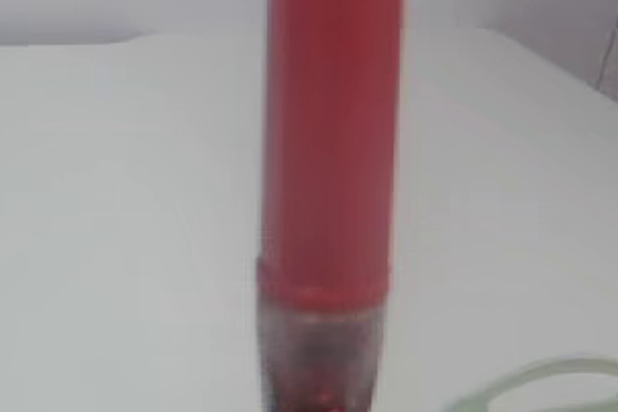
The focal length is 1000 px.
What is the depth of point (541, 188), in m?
0.776
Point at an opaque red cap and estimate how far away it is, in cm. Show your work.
Position in the image: (333, 9)
Opposite edges: (265, 132), (394, 137)
Size in pixels = √((394 − 265)² + (137 − 132)²) = 129 px
True size ≈ 1.2 cm
Depth = focal length × true size / size in pixels = 1000 × 1.2 / 129 = 9.3 cm
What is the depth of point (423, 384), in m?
0.546
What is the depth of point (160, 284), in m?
0.592
